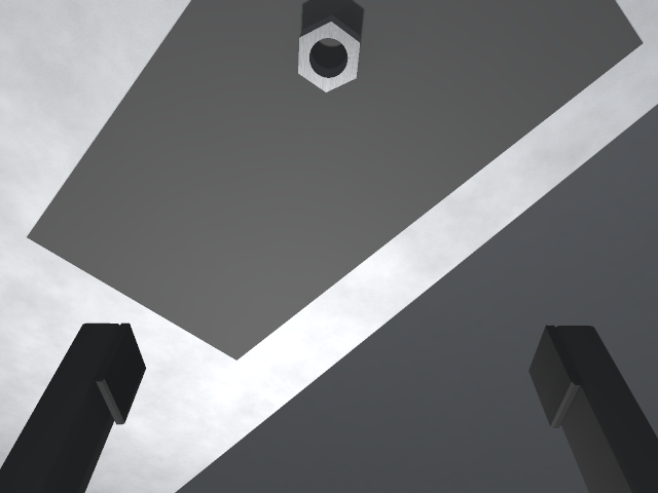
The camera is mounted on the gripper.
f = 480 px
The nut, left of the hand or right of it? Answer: left
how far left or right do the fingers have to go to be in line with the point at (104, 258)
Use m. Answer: 0.21 meters to the left
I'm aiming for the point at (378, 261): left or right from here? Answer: right
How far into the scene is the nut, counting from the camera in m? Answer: 0.32 meters
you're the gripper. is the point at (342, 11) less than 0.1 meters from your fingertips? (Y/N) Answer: N
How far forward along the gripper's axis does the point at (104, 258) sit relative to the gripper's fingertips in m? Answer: 0.26 meters
